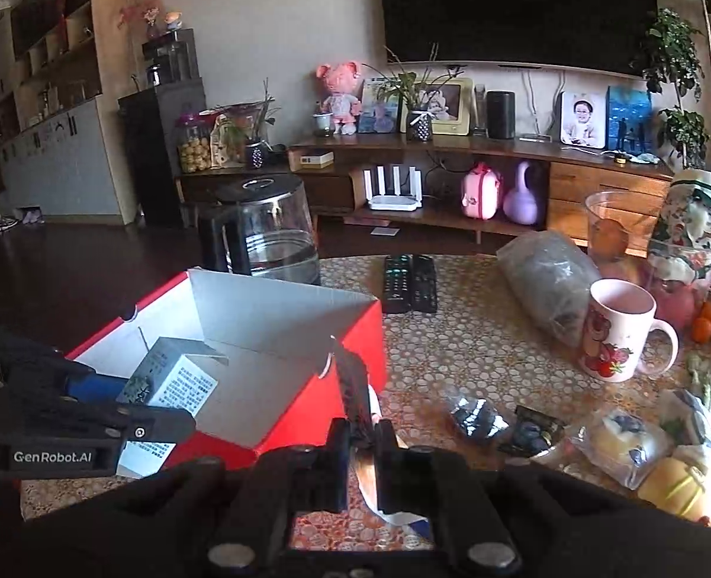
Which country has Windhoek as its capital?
Namibia
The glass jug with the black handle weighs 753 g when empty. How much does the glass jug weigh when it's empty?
753 g
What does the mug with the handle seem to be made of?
Ceramic
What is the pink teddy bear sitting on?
It is sitting on the wooden TV cabinet.
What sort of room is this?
It looks like a living room in a home.
whats closer to the camera the point at (137, 55) or the point at (404, 401)
the point at (404, 401)
